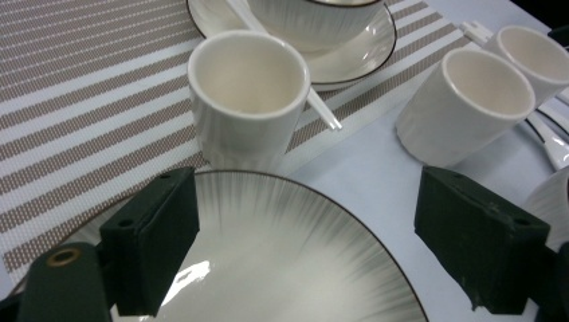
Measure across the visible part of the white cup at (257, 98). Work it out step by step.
Real size ≈ 6.1 cm
Edges: (191, 107), (308, 92)
Size in the image = √((308 - 191)² + (107 - 92)²) = 118 px
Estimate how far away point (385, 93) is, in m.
0.264
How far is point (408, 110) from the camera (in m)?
0.222
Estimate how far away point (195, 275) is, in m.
0.153
